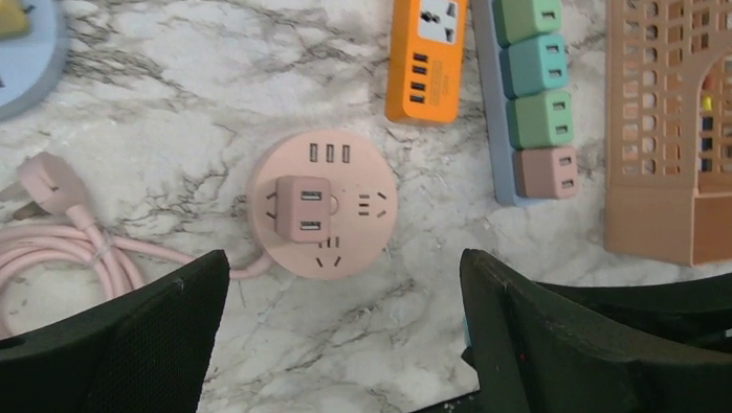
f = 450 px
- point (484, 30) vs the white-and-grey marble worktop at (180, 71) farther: point (484, 30)
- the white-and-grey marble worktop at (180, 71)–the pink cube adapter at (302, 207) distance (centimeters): 13.4
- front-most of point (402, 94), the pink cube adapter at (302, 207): pink cube adapter at (302, 207)
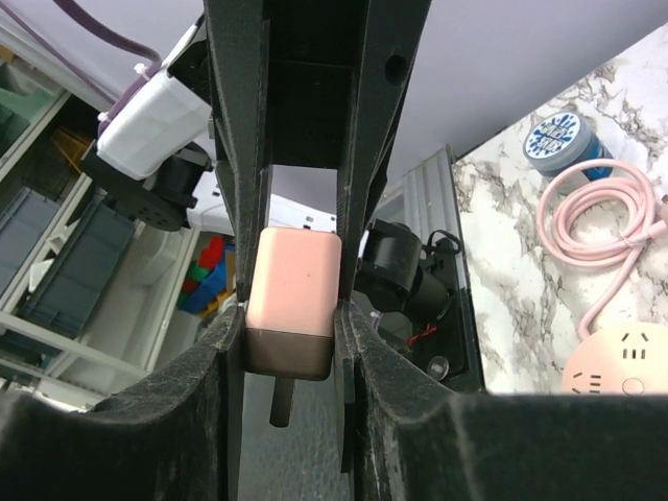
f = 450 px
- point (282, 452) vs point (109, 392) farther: point (109, 392)
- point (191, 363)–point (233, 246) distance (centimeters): 271.8
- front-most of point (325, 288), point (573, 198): point (325, 288)
